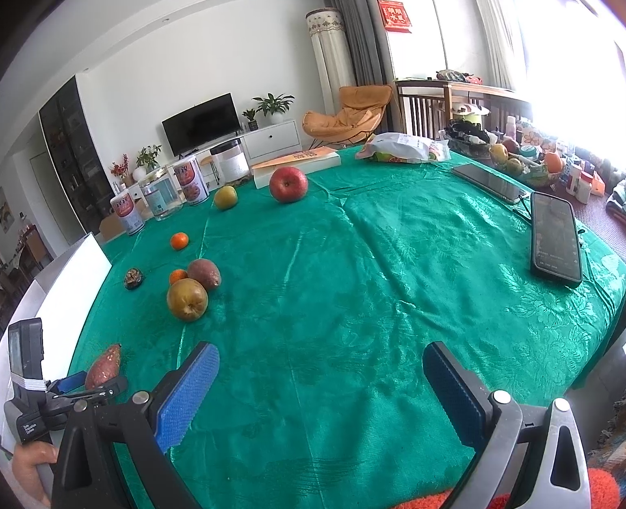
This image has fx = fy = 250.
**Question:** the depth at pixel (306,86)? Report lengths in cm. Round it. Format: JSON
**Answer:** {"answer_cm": 252}

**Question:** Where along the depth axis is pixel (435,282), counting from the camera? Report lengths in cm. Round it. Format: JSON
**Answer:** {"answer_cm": 23}

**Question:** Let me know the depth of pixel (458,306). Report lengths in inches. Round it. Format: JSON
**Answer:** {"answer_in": 8}

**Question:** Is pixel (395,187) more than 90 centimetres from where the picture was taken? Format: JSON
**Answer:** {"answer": false}

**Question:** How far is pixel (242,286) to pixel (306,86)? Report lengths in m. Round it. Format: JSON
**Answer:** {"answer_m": 3.03}

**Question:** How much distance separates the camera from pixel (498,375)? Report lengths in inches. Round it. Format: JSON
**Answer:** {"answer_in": 6}

